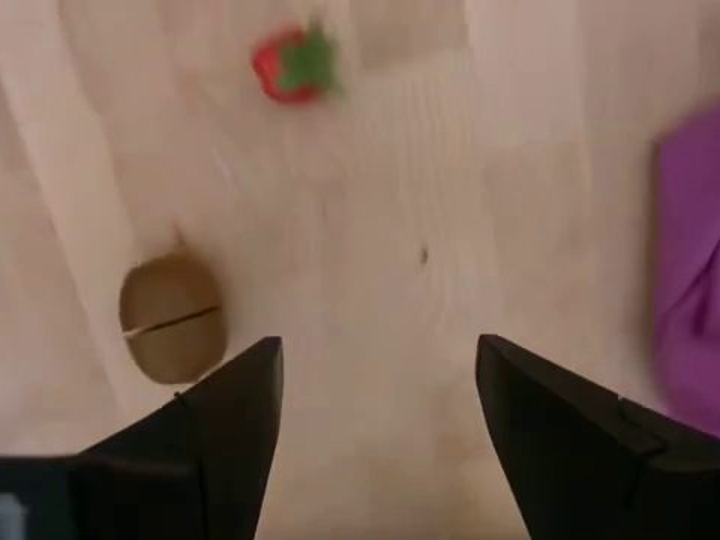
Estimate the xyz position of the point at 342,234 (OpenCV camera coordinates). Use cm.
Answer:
(-0.9, -1.8, 25.0)

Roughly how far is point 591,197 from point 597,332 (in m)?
0.069

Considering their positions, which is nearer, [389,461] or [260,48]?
[260,48]

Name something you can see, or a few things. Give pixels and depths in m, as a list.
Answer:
- strawberry (288, 65): 0.205 m

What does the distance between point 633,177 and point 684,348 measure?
80 millimetres

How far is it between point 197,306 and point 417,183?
0.403ft

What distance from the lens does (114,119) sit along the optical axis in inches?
9.55

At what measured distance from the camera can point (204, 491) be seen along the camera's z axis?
5.9 cm

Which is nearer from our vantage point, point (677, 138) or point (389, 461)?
point (677, 138)

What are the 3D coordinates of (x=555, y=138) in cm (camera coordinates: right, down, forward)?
(8.9, -6.0, 22.8)

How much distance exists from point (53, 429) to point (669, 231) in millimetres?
368

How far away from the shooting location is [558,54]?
218 millimetres

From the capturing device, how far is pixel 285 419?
28.5cm

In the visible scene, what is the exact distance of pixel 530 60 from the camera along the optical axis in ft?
0.721

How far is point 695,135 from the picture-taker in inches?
8.38

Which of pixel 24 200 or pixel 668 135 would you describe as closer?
pixel 668 135

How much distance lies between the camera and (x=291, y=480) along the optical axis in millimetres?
297

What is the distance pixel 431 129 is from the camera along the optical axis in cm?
23.1
